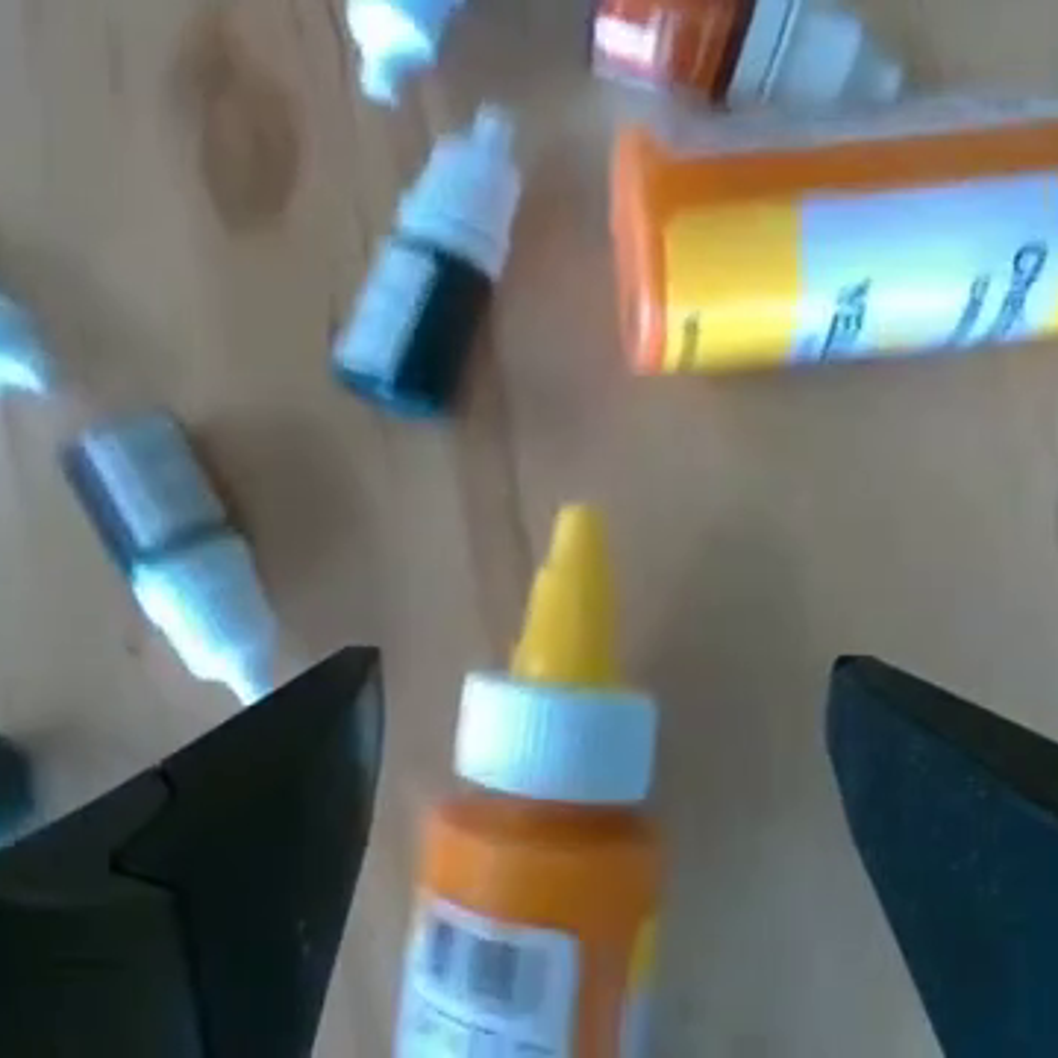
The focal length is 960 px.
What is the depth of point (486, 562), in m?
0.156
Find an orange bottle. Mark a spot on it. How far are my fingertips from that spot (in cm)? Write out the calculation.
Where the fingertips would meet: at (627, 707), depth ~ 11.0 cm
Orange bottle: at (938, 221), depth ~ 12.2 cm
Ahead = object depth - fingertip depth = 12.2 - 11.0 = 1.2 cm
Right of the fingertips ~ 4.1 cm
Down from the fingertips ~ -6.0 cm
Distance = sqrt(ahead**2 + right**2 + down**2) = sqrt(1.2**2 + 4.1**2 + (-6.0)**2) = 7.4 cm
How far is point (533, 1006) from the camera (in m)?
0.118
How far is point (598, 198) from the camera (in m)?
0.158
